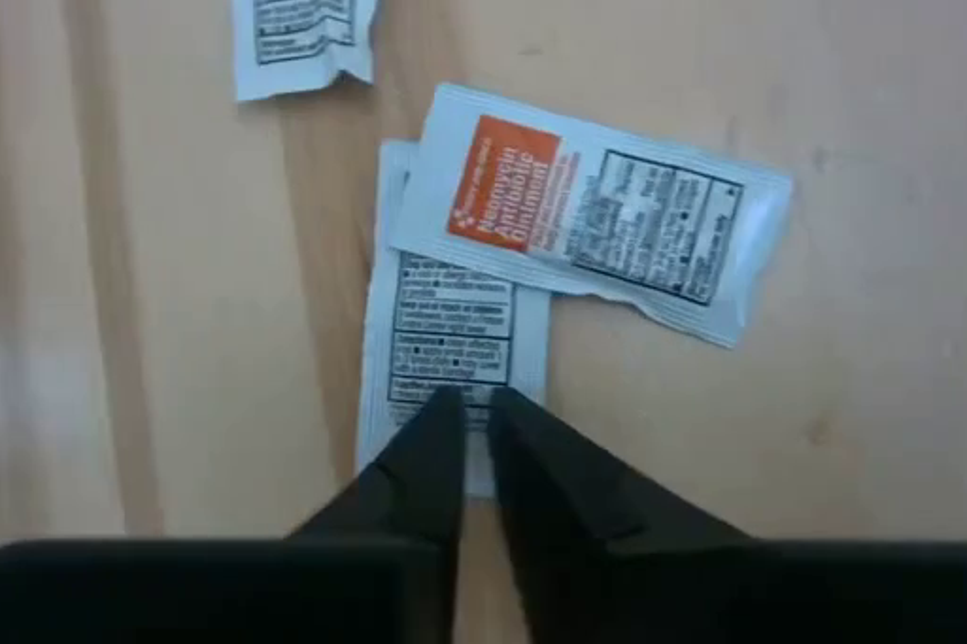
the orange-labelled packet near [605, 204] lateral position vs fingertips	15 millimeters to the right
